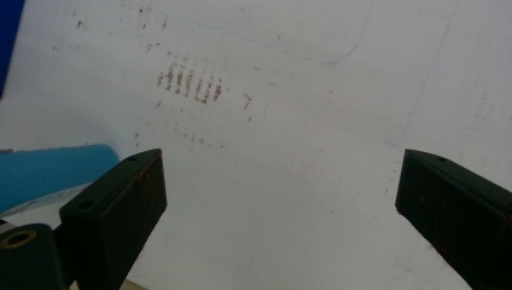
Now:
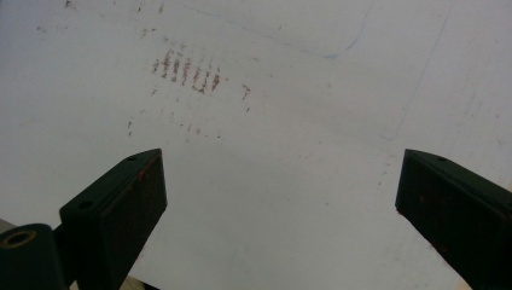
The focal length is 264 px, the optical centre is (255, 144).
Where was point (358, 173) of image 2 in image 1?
[363, 180]
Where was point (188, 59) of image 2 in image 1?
[191, 71]
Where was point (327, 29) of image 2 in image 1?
[327, 36]
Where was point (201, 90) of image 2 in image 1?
[203, 100]
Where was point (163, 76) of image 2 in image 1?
[167, 88]
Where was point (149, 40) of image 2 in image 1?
[153, 54]
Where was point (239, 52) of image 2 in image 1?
[240, 62]
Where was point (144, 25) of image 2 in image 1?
[149, 41]
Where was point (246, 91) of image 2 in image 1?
[248, 100]
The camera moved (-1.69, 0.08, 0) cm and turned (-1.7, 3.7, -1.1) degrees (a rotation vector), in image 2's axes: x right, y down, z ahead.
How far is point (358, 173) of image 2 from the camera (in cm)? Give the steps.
Same point in image 1: (363, 180)
Lens distortion: small
With the camera's turn undone = (363, 180) rotated by (1.7, -3.7, 1.1) degrees = (343, 173)
Disparity in x = 343 − 358 = -15 px
Pixels from centre = 343 − 255 = 88 px
Depth = (focal length × move right − pixels from centre × move ahead) ÷ disparity = (264 × (-1.69) − 88 × 0) ÷ (-15) = (-446.16 − 0) ÷ (-15) = -446.16 ÷ (-15) = 29.7 cm
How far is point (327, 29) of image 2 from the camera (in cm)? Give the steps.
Same point in image 1: (327, 36)
Lens distortion: small
With the camera's turn undone = (327, 36) rotated by (1.7, -3.7, 1.1) degrees = (312, 30)
Disparity in x = 312 − 327 = -15 px
Pixels from centre = 312 − 255 = 57 px
Depth = (focal length × move right − pixels from centre × move ahead) ÷ disparity = (264 × (-1.69) − 57 × 0) ÷ (-15) = (-446.16 − 0) ÷ (-15) = -446.16 ÷ (-15) = 29.7 cm
